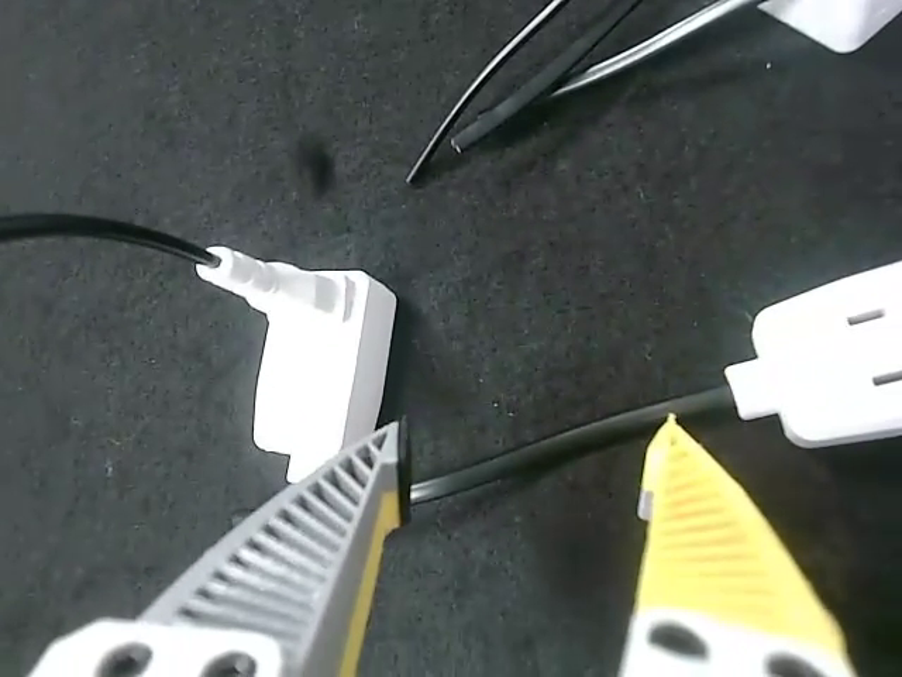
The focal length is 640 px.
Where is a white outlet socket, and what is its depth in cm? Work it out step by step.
Pixel: (833, 374)
Edge pixels: (813, 289), (813, 447)
Apparent size = 447 - 289 = 158 px
True size ≈ 3.1 cm
Distance from the camera = focal length · true size / apparent size = 640 · 3.1 / 158 = 12.6 cm
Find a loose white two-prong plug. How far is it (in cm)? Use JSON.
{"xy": [317, 361], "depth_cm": 16.1}
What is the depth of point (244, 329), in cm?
19.7
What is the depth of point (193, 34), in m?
0.24
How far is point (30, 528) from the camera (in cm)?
20.8
